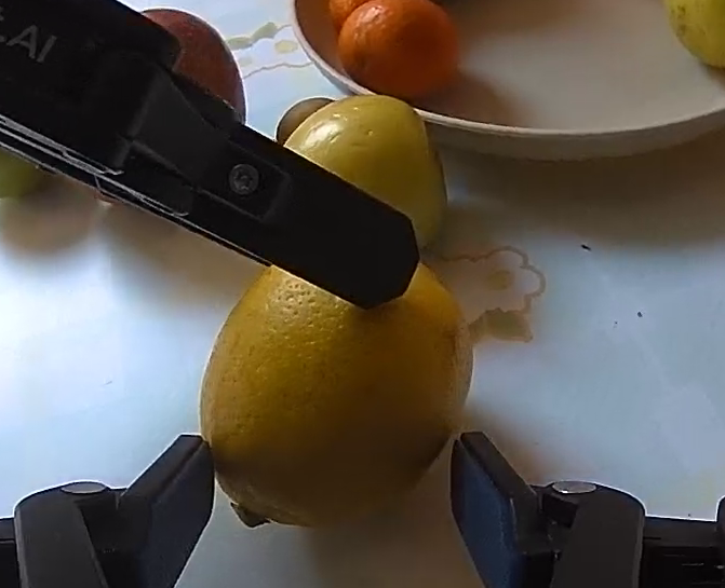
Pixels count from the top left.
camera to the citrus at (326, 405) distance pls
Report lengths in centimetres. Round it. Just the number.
14
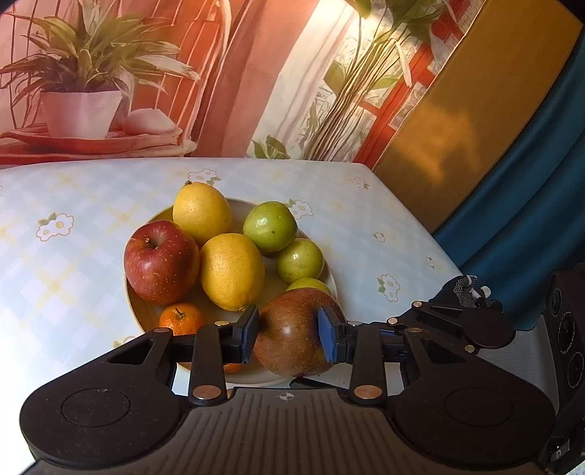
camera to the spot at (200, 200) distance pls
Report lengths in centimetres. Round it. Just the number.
23
